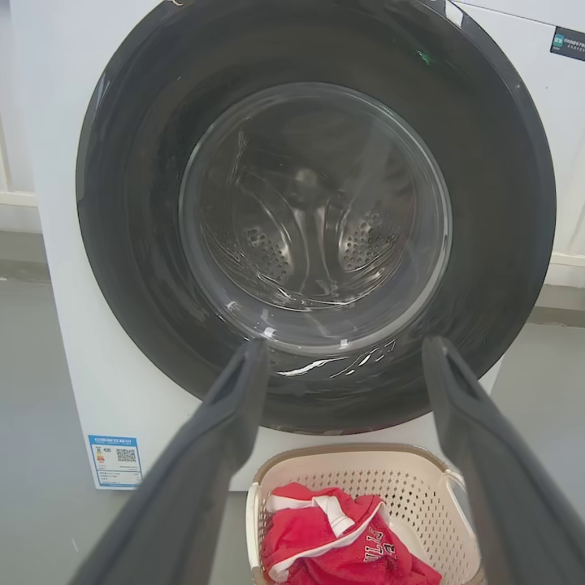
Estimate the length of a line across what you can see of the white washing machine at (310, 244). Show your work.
Real size: about 57.0 cm
Opposite edges: (45, 244), (551, 244)
Size in pixels = 551 - 45 = 506 px
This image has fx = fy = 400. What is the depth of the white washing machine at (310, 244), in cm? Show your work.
Depth = focal length * real size / size in pixels = 400 * 57.0 / 506 = 45.1 cm
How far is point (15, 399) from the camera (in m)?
0.825
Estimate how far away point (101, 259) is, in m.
0.436
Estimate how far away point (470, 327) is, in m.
0.477
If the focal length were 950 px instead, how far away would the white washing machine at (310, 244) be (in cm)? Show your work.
Depth = focal length * real size / size in pixels = 950 * 57.0 / 506 = 107.0 cm
